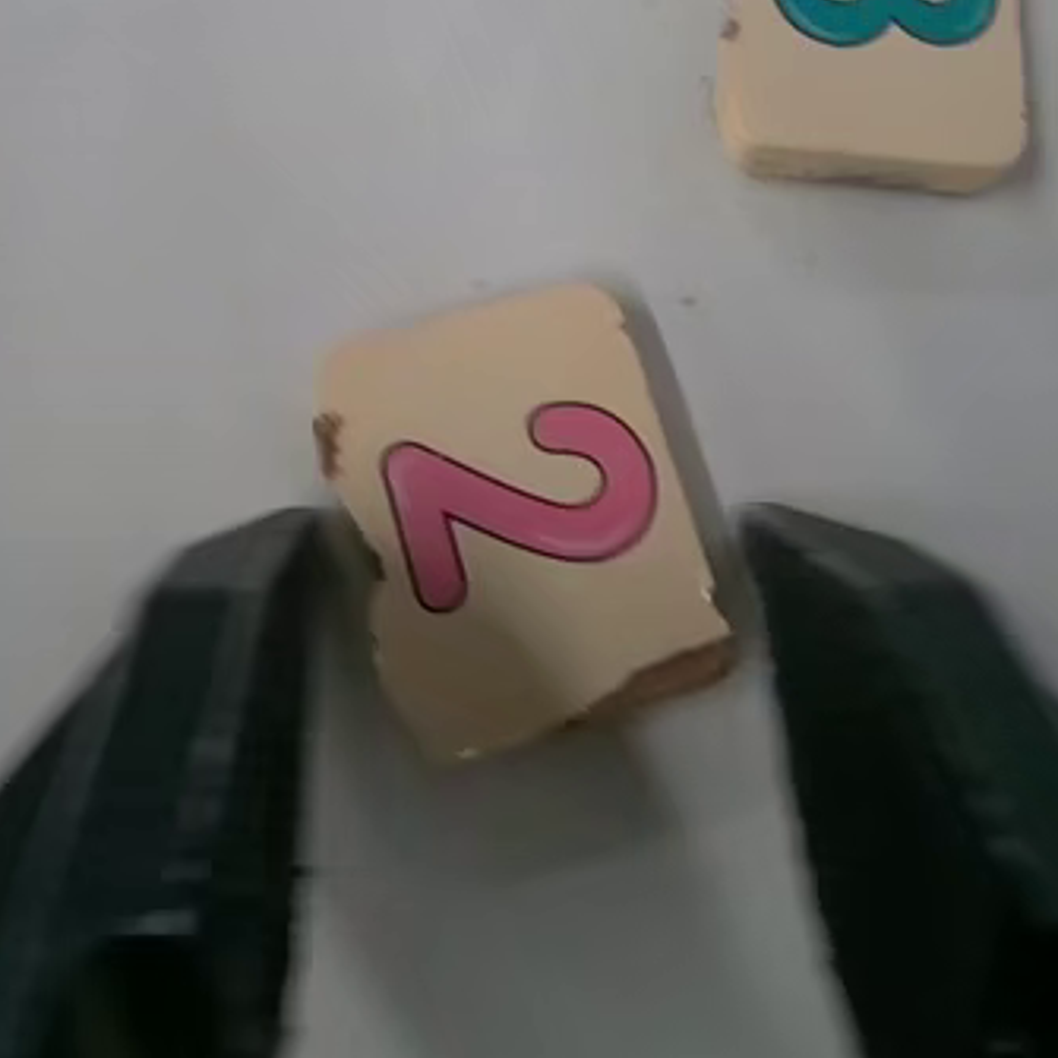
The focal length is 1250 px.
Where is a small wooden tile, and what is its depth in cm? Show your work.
Position in the image: (487, 434)
Edge pixels: (449, 316), (576, 720)
Size in the image = √((576 - 449)² + (720 - 316)²) = 423 px
Actual size ≈ 3.5 cm
Distance = focal length · actual size / size in the image = 1250 · 3.5 / 423 = 10.3 cm
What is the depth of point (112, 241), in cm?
10.8
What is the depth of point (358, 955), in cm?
9.2
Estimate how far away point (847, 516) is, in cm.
10.2
